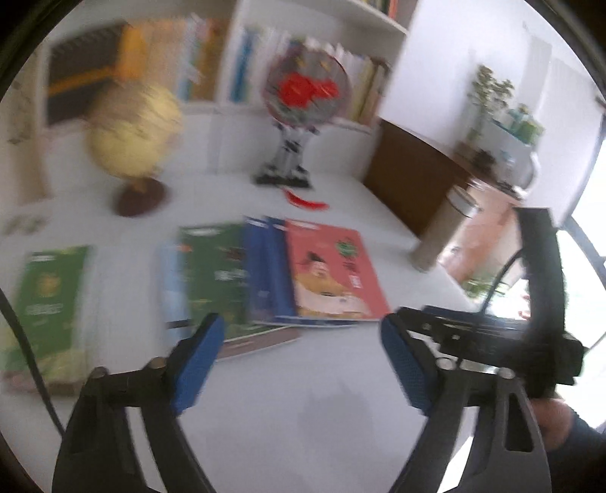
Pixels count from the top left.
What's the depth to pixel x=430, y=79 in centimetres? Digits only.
57.3
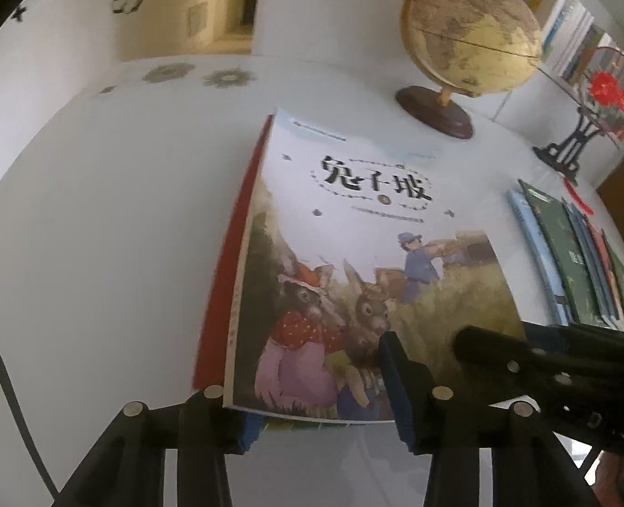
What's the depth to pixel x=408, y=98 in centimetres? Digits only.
35.6
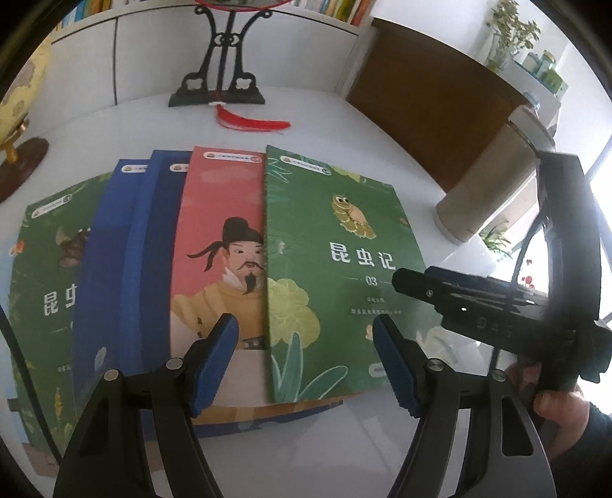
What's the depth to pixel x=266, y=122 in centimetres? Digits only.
28.2
